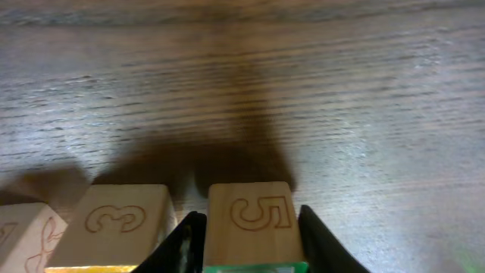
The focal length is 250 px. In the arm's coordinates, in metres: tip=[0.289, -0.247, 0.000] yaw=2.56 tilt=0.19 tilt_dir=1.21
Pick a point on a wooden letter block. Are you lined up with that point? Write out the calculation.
Wooden letter block: at (253, 241)
Going straight down, the gripper lands at: (239, 203)
Offset right in the image ≈ 0.004 m
Offset up in the image ≈ 0.016 m (measured in the arm's xy plane; from this camera angle, the point appears below the landing spot)
Image right, in the arm's axes = (cos(yaw), sin(yaw)) = (cos(2.56), sin(2.56)) = (-0.836, 0.549)
Image up, in the arm's axes = (-sin(yaw), cos(yaw)) = (-0.549, -0.836)
Move = offset right * image right + offset up * image up = 0.004 * (-0.836, 0.549) + 0.016 * (-0.549, -0.836) = (-0.012, -0.011) m
New position = tip + move = (0.289, -0.247) + (-0.012, -0.011) = (0.277, -0.258) m
Distance to move = sqrt((-0.012)^2 + (-0.011)^2) = 0.016 m
Lined up (within 0.02 m)? 0.016 < 0.02, so yes
